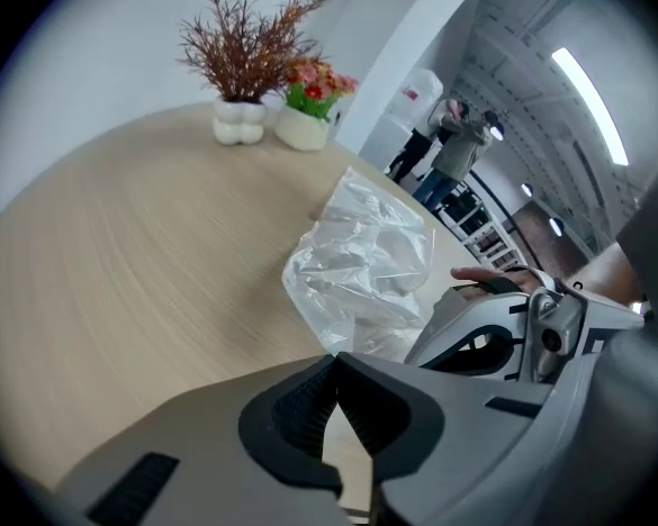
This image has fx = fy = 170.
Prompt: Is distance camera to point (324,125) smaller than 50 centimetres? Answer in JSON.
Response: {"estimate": true}

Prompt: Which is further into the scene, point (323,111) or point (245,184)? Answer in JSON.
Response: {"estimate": "point (323,111)"}

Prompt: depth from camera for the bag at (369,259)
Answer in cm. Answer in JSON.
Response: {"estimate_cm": 23.6}

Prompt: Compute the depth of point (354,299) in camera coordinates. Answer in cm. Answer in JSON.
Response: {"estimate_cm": 19.3}

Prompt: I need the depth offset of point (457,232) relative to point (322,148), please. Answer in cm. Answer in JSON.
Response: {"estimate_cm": 215.8}

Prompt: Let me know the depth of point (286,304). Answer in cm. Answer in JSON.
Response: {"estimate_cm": 16.2}

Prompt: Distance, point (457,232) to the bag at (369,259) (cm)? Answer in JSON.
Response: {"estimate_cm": 323.8}

